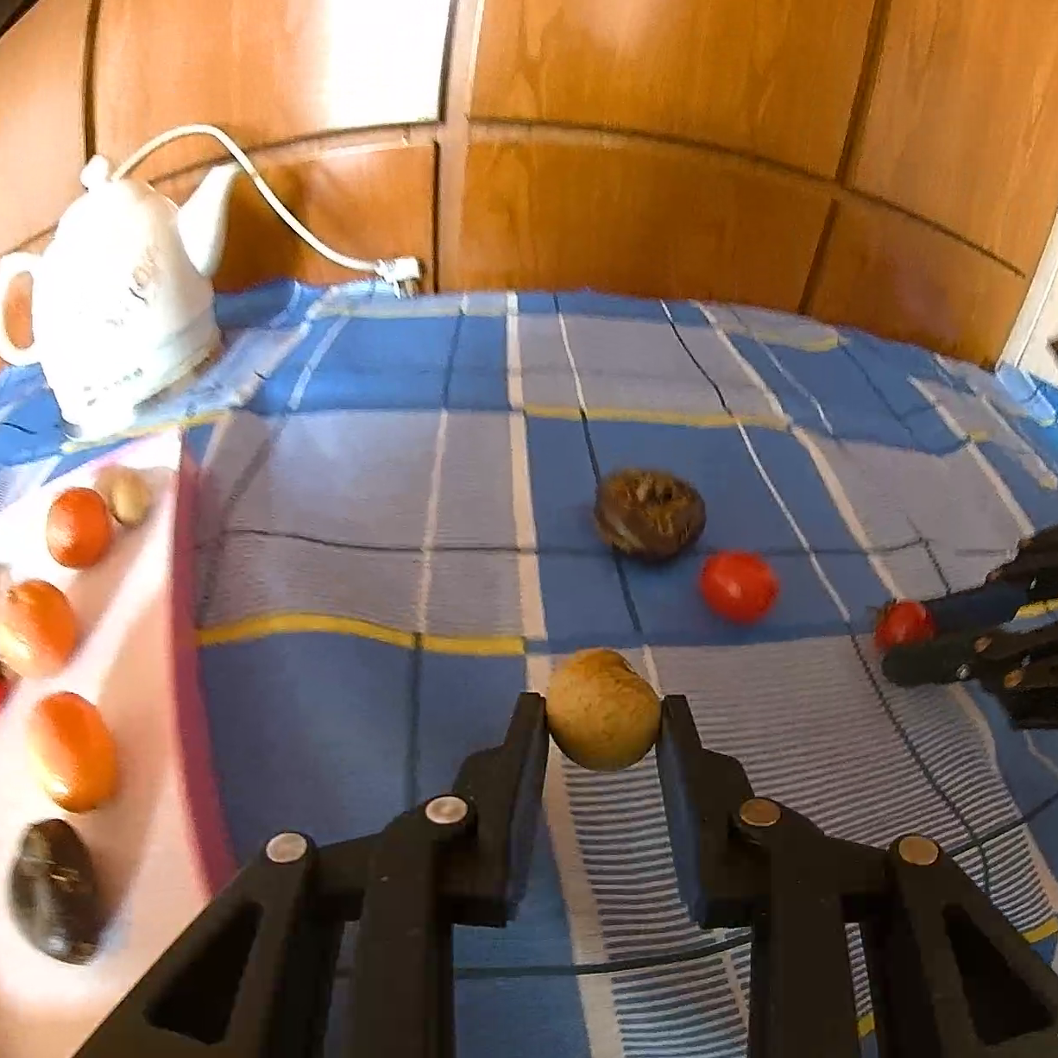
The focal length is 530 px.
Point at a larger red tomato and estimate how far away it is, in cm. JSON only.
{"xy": [737, 584], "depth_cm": 19.2}
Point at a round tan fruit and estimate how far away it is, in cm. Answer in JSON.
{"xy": [603, 708], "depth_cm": 10.6}
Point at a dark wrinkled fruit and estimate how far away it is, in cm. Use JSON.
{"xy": [648, 515], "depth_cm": 20.9}
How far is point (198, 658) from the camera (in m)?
0.145
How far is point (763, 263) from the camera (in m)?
0.464
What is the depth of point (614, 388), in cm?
31.6
